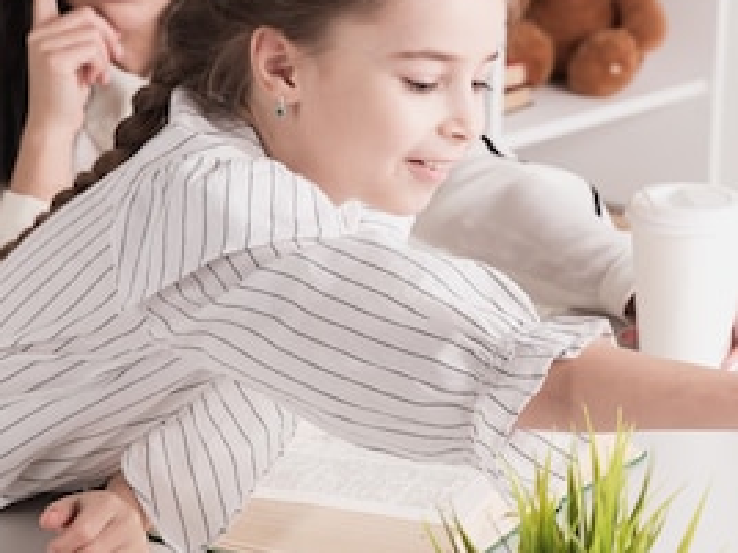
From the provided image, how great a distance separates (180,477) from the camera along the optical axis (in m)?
1.69

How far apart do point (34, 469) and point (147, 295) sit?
0.84 feet

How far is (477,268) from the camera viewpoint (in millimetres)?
1552

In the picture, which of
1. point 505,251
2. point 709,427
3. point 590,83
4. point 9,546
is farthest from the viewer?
point 590,83

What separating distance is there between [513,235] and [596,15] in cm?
152

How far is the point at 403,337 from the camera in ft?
4.88

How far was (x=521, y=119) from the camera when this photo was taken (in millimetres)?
3573

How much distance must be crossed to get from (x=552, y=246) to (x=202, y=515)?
0.64 metres

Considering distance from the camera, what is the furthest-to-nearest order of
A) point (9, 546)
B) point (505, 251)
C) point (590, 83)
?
point (590, 83), point (505, 251), point (9, 546)

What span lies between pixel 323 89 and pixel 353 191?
0.23 ft

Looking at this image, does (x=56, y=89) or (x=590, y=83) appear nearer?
(x=56, y=89)

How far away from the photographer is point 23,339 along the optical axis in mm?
1717

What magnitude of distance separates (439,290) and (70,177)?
45.9 inches

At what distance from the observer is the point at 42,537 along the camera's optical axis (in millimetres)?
1741

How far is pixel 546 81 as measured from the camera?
12.3 ft

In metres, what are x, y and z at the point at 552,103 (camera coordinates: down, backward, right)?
(-0.25, -3.68, 0.27)

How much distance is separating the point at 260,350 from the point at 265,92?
211mm

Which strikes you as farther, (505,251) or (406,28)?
(505,251)

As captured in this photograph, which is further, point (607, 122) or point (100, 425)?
point (607, 122)

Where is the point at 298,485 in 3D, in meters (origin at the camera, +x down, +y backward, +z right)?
(0.15, -1.80, -0.05)

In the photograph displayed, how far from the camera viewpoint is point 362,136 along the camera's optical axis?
1.63 meters

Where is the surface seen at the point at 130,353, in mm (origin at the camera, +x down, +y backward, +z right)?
(51, -1674, -157)

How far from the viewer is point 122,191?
5.39 feet
